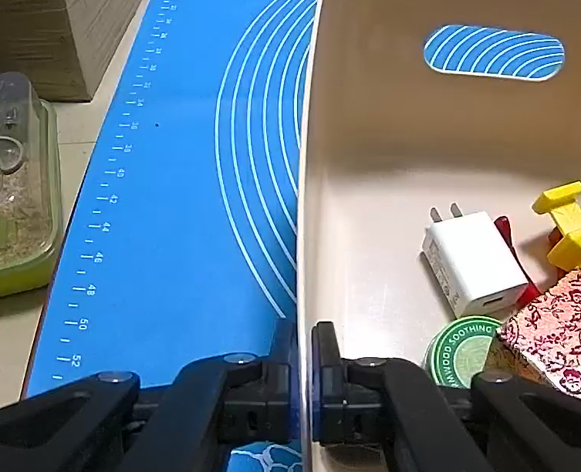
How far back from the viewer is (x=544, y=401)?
0.268ft

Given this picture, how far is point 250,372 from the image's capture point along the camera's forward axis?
107 mm

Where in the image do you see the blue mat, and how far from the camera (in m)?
[191,124], 0.354 m

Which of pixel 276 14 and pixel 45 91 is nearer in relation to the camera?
pixel 276 14

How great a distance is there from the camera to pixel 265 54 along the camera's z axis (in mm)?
398

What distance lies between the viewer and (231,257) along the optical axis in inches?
11.70

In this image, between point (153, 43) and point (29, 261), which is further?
point (29, 261)

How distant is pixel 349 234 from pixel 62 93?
0.892m

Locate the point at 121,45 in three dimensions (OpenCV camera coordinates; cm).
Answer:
(-35.4, -39.2, 111.6)

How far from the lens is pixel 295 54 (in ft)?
1.309

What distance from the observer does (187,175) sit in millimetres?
329

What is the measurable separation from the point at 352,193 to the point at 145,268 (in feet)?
0.395

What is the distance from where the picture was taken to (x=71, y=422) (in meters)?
0.079

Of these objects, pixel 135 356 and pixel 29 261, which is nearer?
pixel 135 356

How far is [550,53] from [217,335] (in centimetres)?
34.5

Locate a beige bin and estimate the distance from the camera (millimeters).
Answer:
(538, 124), 314 millimeters

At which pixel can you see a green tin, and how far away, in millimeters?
(465, 352), 243 millimeters

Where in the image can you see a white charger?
[473,263]

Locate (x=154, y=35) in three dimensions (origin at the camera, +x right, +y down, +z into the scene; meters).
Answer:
(-0.104, -0.150, 0.410)

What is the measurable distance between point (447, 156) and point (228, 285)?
14.9cm

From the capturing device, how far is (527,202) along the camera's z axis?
32.0 cm
